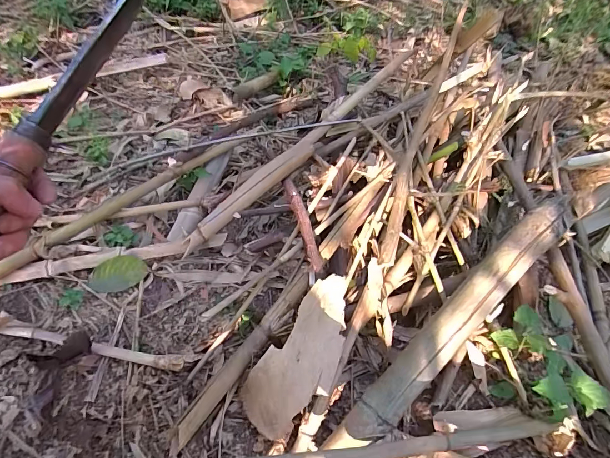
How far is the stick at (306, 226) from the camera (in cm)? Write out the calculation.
Endpoints: (288, 178), (320, 273)
Actual size ≈ 18.8 cm
Apparent size = √((320 - 288)² + (273 - 178)²) = 100 px
Focal length ≈ 360 px
Distance from the camera = focal length × actual size / apparent size = 360 × 18.8 / 100 = 67.7 cm
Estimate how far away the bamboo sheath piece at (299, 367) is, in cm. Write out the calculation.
Endpoints: (346, 284), (248, 420)
Actual size ≈ 25.5 cm
Apparent size = √((346 - 248)² + (420 - 284)²) = 168 px
Distance from the camera = focal length × actual size / apparent size = 360 × 25.5 / 168 = 54.6 cm
